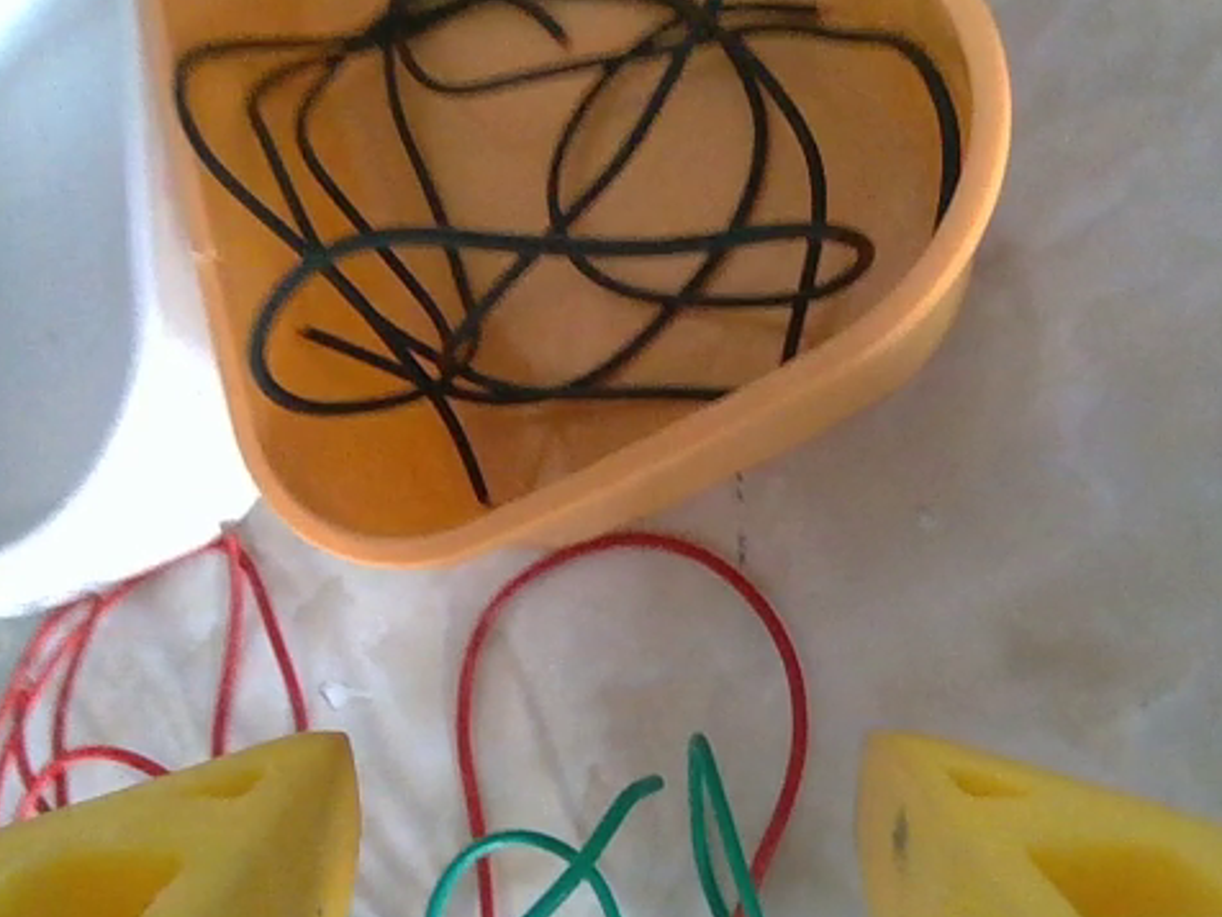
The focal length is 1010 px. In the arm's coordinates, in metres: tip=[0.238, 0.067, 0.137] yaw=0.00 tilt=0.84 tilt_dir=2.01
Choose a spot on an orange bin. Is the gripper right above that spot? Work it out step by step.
Orange bin: at (912, 327)
Going straight down, the gripper lands at: (877, 735)
Error right in the image ≈ 0.023 m
Error up in the image ≈ 0.064 m
Image right, in the arm's axes = (cos(yaw), sin(yaw)) = (cos(0.00), sin(0.00)) = (1.000, 0.000)
Image up, in the arm's axes = (-sin(yaw), cos(yaw)) = (0.000, 1.000)
Move = error right × image right + error up × image up = 0.023 × (1.000, 0.000) + 0.064 × (0.000, 1.000) = (0.023, 0.064) m
Target = tip + move = (0.238, 0.067) + (0.023, 0.064) = (0.261, 0.131) m
Length of the move = √(0.023² + 0.064²) = 0.068 m
Lined up (within 0.02 m)? 0.068 ≥ 0.02, so no
